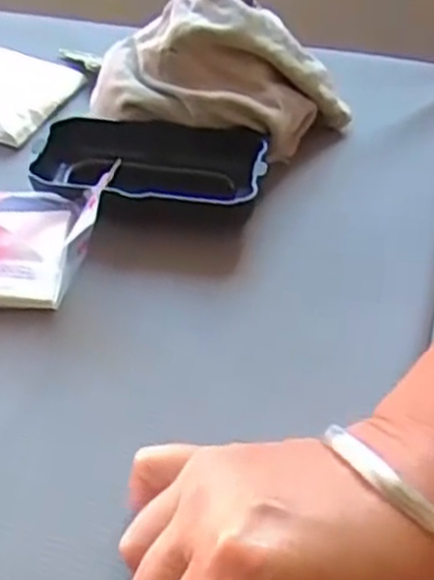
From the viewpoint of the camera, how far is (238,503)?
0.722 feet

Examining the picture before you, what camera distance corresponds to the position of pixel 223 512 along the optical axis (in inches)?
8.63

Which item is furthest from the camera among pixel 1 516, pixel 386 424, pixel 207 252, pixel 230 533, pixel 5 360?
pixel 207 252

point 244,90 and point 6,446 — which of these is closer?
point 6,446

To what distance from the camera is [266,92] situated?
387 mm

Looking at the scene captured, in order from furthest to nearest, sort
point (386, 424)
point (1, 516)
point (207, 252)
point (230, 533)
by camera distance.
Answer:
point (207, 252), point (1, 516), point (386, 424), point (230, 533)

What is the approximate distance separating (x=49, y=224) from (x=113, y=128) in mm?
63

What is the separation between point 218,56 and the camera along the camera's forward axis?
0.39 meters

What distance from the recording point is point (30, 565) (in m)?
0.28

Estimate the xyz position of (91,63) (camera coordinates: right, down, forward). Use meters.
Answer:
(-0.075, -0.135, 0.466)

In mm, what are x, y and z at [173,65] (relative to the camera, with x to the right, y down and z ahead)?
(-22, -110, 387)

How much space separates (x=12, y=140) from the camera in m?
0.42

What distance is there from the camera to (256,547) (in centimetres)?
20.6

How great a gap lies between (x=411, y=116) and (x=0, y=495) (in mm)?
294

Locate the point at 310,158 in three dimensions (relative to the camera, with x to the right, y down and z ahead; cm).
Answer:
(4.9, -6.9, 41.5)

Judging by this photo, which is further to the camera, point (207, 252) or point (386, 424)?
point (207, 252)

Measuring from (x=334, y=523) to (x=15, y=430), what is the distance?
15.2 centimetres

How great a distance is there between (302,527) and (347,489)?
0.069 feet

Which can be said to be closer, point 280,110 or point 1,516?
point 1,516

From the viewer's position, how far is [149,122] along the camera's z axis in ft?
1.29

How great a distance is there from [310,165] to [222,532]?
0.798 feet

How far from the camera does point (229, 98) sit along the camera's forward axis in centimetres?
37.8

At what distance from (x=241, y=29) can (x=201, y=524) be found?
25.4 centimetres
